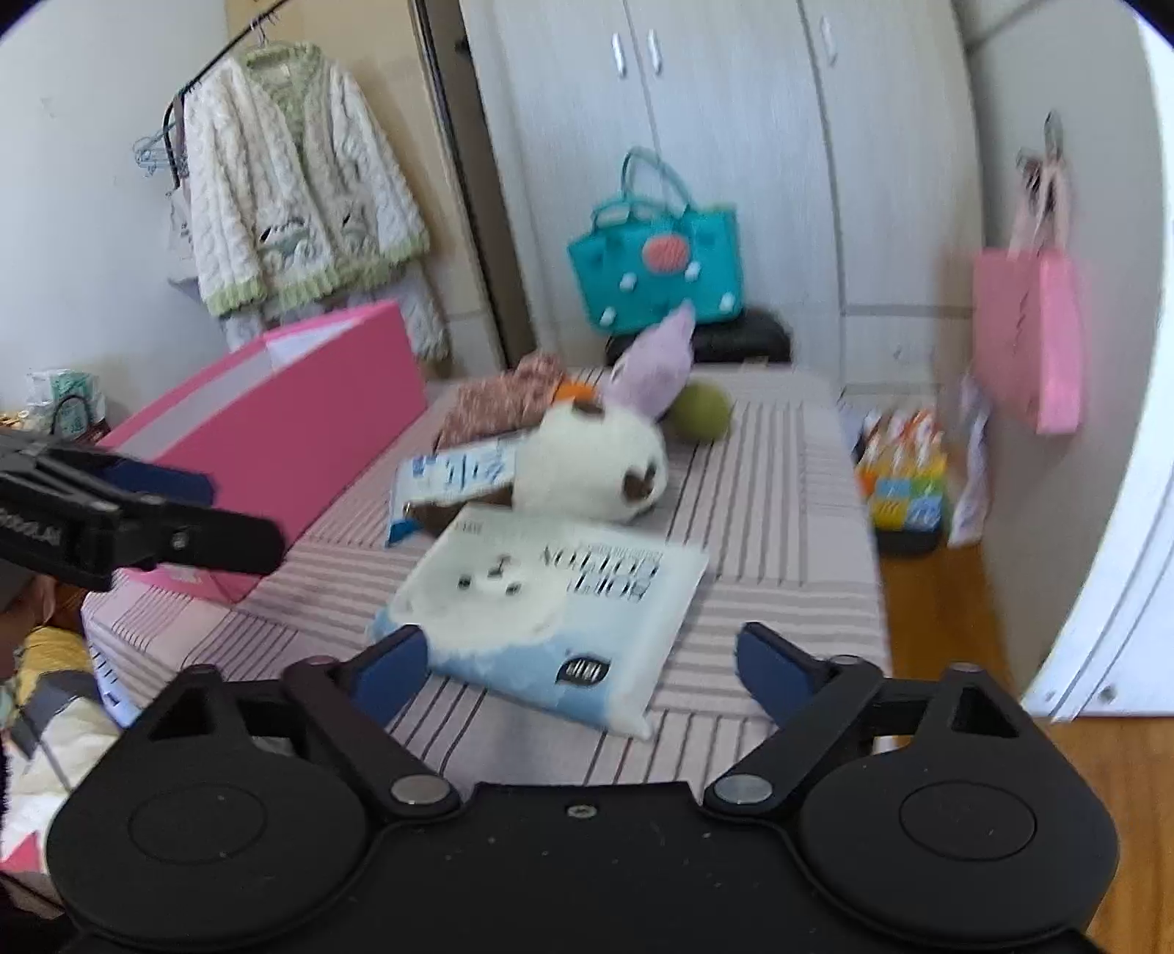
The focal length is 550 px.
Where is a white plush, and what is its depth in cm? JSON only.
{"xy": [593, 461], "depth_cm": 26.5}
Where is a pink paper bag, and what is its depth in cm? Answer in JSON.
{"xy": [1029, 356], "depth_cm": 60.6}
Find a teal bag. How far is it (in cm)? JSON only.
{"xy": [646, 256], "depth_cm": 90.1}
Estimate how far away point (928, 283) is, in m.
0.932
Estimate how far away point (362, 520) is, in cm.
36.1
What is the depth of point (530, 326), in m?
1.341
